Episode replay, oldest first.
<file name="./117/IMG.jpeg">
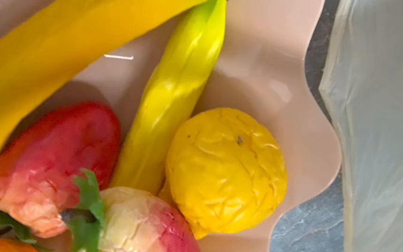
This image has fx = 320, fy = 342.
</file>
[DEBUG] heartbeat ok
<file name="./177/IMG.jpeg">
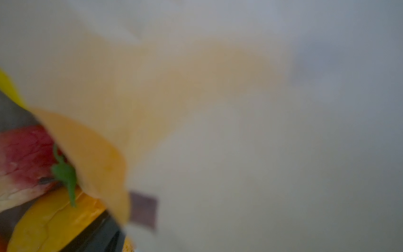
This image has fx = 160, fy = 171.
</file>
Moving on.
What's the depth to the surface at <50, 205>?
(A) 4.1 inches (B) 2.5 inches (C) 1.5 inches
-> (A) 4.1 inches
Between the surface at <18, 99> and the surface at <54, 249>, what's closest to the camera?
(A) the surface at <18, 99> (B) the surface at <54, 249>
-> (B) the surface at <54, 249>
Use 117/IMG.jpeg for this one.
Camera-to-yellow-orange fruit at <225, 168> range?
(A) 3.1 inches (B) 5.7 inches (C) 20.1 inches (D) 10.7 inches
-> (B) 5.7 inches
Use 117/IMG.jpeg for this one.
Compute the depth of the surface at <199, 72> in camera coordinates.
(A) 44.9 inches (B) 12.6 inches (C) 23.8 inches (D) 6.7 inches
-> (D) 6.7 inches
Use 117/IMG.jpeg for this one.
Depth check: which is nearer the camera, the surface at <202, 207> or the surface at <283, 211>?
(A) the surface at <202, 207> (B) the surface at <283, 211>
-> (A) the surface at <202, 207>
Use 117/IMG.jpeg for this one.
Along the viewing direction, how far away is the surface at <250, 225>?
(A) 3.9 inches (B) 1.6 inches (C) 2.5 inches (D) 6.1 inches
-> (D) 6.1 inches
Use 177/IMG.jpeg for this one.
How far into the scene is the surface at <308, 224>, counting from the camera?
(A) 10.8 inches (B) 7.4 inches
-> (B) 7.4 inches
